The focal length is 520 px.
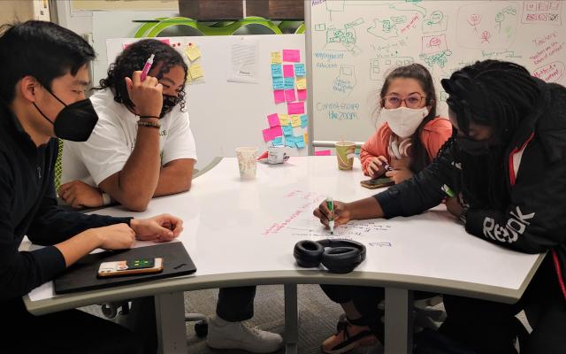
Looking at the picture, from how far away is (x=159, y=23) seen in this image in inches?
140

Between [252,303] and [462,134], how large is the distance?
107cm

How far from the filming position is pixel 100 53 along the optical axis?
3553 mm

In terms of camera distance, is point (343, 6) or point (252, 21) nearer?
point (343, 6)

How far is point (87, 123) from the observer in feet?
4.57

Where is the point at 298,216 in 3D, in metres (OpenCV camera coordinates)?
(0.05, 0.12, 1.59)

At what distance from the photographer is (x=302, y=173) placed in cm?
208

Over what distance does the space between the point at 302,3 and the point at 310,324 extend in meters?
2.27

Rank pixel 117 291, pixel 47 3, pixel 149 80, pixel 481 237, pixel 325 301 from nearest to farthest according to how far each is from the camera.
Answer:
pixel 117 291, pixel 481 237, pixel 149 80, pixel 325 301, pixel 47 3

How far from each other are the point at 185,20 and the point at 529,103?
276 cm

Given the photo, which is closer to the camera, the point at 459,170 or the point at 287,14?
the point at 459,170

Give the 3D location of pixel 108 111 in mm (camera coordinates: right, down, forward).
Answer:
(-614, -232, 1813)

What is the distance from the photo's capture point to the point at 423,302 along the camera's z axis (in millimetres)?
2117

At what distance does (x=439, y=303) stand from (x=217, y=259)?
1295 millimetres

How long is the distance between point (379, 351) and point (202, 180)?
0.90 meters

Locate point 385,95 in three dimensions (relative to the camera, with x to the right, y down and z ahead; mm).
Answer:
(397, -318, 2006)

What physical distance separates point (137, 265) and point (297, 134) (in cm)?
265

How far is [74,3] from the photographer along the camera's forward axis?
3.58 meters

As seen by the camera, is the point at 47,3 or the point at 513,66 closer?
the point at 513,66

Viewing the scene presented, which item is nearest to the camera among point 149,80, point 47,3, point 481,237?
point 481,237

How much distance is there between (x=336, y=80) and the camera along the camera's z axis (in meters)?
3.01

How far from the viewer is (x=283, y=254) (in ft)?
4.37

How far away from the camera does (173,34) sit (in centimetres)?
358
